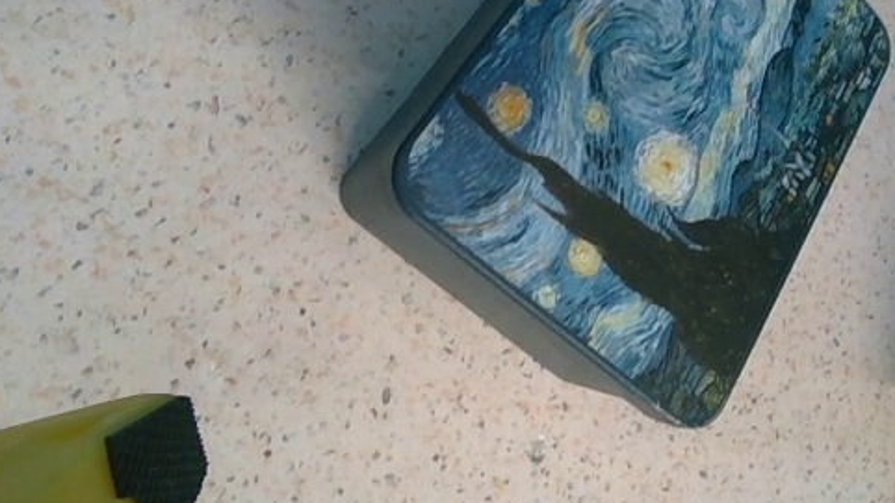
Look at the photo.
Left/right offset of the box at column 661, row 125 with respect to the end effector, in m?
right by 0.034 meters
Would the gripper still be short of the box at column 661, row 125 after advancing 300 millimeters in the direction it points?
nope
